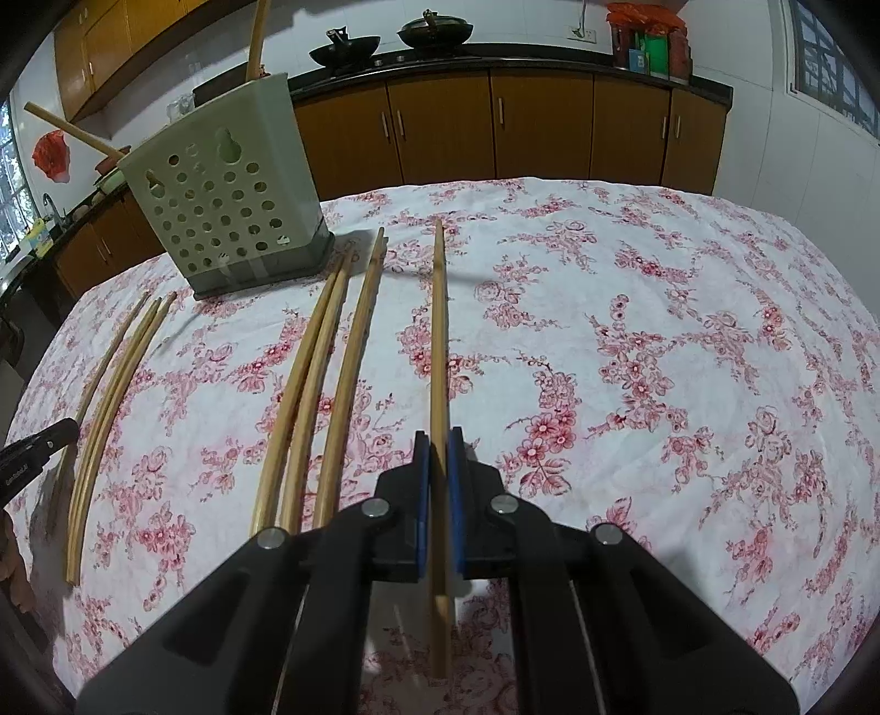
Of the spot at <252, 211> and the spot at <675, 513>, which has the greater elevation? the spot at <252, 211>
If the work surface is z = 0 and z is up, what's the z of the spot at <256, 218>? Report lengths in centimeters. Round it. ~5 cm
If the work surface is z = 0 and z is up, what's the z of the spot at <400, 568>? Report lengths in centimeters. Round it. ~5 cm
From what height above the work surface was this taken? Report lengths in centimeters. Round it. ~12 cm
